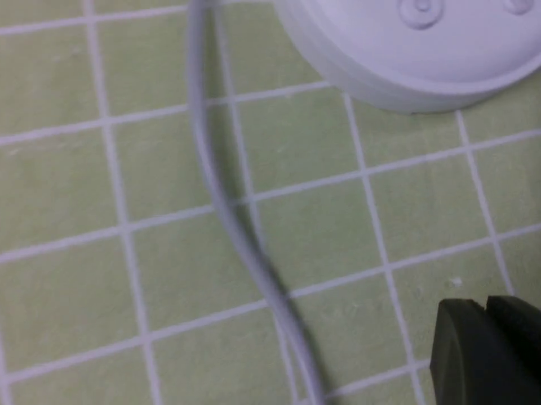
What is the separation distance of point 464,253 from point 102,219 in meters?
0.146

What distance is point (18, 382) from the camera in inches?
7.08

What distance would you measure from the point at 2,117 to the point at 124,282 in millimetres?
75

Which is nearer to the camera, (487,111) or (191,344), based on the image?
(191,344)

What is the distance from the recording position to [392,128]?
213 millimetres

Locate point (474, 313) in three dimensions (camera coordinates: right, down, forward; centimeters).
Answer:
(4.2, 2.3, 10.5)

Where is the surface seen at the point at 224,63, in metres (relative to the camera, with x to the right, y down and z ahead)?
(-0.018, -0.056, 0.206)

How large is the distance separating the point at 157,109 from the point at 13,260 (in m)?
0.075

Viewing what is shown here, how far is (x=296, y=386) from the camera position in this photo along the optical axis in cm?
19.4

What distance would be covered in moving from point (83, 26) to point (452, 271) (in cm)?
17.6

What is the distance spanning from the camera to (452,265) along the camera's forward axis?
209 millimetres

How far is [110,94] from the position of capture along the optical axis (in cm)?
19.7

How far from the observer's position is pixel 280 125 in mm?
207

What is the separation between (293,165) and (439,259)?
72 mm

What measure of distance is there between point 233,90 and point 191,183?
0.042 meters

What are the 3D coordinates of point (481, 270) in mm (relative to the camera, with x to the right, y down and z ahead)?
(88, 28, 211)

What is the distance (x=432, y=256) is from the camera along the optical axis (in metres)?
0.208

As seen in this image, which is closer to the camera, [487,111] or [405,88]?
[405,88]

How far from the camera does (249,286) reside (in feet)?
0.637

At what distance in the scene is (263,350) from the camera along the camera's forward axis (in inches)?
7.57

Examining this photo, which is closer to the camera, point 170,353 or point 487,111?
point 170,353
